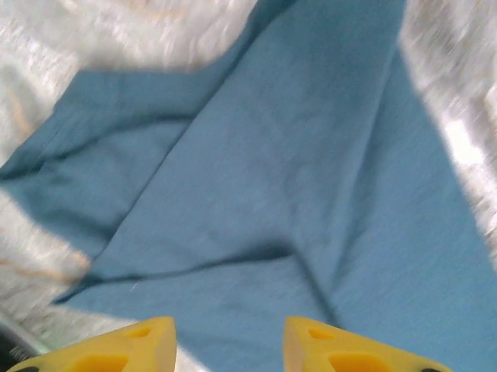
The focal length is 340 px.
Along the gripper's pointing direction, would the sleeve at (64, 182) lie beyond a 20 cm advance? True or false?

false

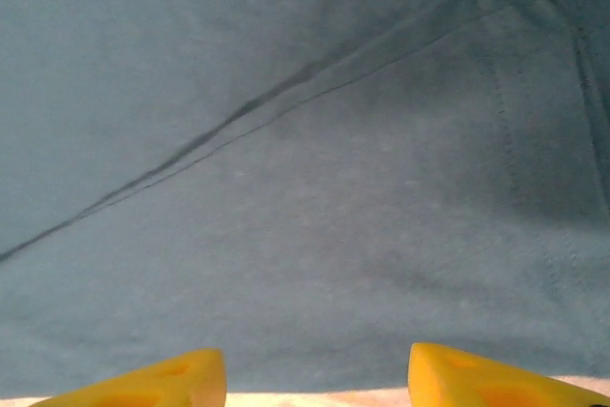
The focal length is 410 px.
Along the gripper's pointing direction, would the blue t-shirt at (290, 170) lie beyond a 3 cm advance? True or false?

true

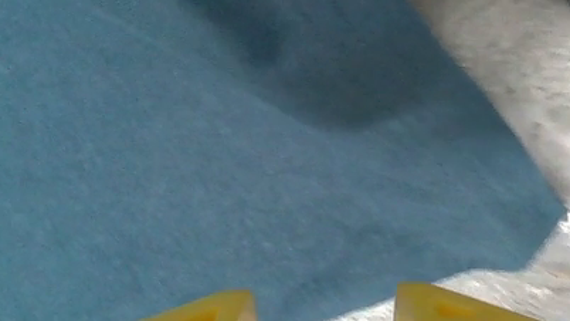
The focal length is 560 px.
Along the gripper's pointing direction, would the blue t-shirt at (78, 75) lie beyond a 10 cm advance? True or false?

false

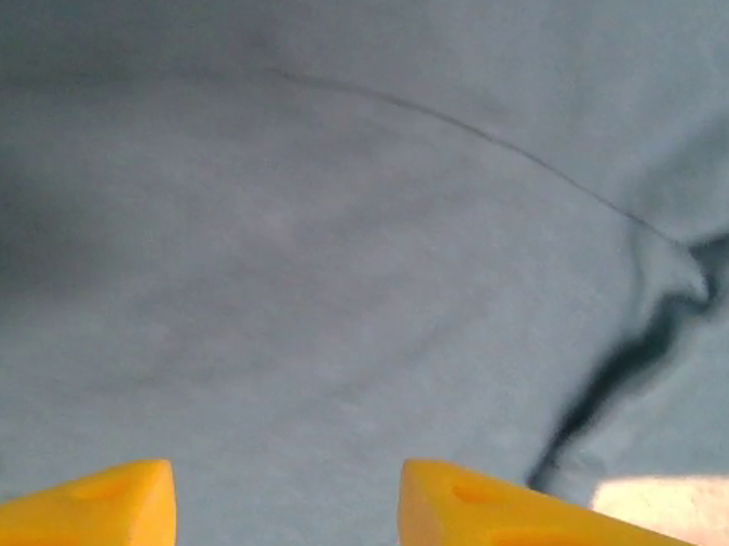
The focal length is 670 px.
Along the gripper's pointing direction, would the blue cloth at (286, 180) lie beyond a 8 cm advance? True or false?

false

